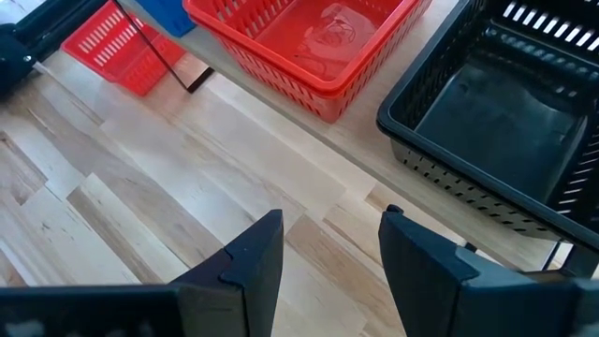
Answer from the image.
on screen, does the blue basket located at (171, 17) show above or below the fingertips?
above

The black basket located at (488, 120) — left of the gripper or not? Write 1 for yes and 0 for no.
0

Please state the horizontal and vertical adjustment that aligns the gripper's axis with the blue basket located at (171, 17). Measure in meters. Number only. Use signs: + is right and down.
(-0.115, -0.085)

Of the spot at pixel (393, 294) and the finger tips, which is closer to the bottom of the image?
the spot at pixel (393, 294)

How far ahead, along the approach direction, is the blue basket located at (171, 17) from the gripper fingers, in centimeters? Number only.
16.5

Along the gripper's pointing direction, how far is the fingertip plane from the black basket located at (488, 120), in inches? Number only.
3.7

